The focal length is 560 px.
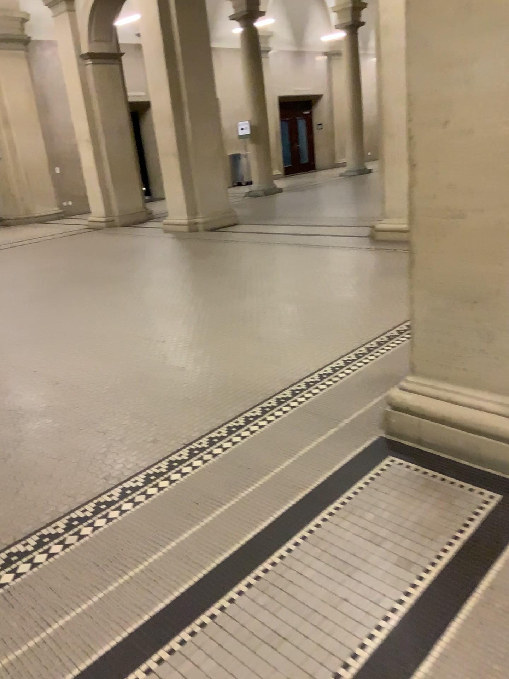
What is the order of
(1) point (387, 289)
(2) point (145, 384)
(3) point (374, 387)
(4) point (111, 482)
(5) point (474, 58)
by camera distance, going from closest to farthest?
(5) point (474, 58), (4) point (111, 482), (3) point (374, 387), (2) point (145, 384), (1) point (387, 289)

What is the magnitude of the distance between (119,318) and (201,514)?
9.57 feet

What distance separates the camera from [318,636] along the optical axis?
1.59 metres

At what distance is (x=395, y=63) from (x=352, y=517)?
4.12 meters

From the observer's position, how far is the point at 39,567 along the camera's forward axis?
6.49 ft

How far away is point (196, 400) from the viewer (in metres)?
3.16

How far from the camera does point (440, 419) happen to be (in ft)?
7.81

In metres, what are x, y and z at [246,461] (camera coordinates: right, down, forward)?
(-0.03, 0.58, 2.50)

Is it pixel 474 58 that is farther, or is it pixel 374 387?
pixel 374 387

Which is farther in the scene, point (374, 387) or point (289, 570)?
point (374, 387)

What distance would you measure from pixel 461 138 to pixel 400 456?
130cm

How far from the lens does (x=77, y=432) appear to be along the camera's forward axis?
2930 millimetres

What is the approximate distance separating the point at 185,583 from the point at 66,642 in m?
0.39

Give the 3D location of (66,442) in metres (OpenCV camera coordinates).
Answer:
(-0.94, 0.56, 2.83)

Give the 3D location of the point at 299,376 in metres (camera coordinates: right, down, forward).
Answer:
(0.27, 0.26, 3.32)

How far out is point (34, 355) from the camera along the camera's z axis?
413 centimetres

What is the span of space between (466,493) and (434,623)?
0.66 meters

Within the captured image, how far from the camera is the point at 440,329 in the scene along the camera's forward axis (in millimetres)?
2352

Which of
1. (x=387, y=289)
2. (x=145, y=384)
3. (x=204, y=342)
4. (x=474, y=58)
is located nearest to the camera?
(x=474, y=58)

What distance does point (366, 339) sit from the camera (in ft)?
12.3

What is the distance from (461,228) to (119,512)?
1.73 m

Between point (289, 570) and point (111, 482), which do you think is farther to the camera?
point (111, 482)

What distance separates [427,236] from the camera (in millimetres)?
2252
